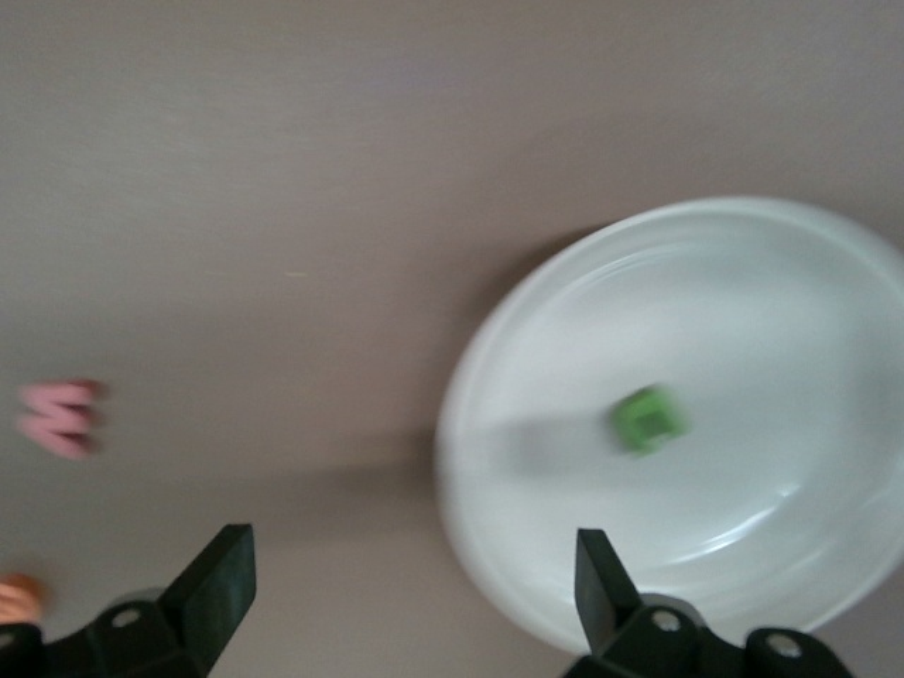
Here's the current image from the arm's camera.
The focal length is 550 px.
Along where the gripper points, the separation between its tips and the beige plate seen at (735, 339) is 6.4 centimeters.
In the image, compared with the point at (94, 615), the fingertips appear higher.
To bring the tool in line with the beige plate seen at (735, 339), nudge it right.
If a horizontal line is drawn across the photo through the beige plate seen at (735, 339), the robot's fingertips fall below it.
